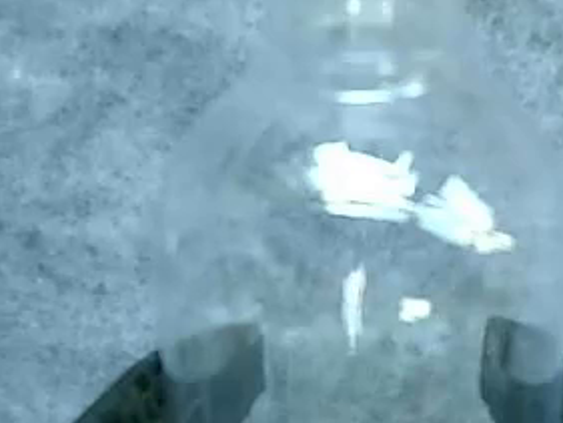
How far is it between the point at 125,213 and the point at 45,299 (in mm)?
17

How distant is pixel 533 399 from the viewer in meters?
0.104

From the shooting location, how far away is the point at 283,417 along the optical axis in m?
0.109

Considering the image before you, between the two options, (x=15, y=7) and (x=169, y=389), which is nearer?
(x=169, y=389)

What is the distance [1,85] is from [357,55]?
55mm

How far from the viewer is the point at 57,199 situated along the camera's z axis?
140 mm

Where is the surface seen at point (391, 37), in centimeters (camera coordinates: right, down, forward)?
(1.5, -2.4, 12.1)

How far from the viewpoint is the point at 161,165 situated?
0.138 meters

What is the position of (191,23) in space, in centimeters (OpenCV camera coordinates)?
(-1.3, -2.8, 13.7)

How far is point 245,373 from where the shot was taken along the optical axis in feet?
0.361

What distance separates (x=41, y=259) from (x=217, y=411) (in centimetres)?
4.6

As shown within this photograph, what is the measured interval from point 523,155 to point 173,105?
0.052 m

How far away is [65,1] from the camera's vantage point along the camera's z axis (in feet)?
0.455

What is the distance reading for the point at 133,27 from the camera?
0.138 m

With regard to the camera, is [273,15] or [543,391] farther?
[273,15]

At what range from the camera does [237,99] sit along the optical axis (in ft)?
0.424

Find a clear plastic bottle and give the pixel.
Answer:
[367,197]
